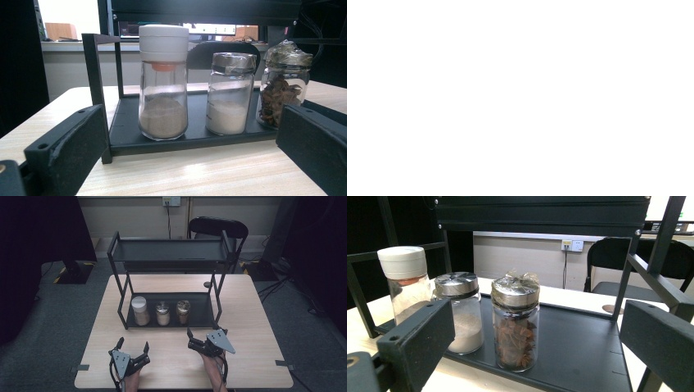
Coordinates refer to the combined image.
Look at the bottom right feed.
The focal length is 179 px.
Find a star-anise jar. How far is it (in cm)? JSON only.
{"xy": [516, 321], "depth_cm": 22.3}
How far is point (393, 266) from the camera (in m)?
0.277
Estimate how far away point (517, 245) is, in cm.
184.2
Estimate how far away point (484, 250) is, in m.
2.006
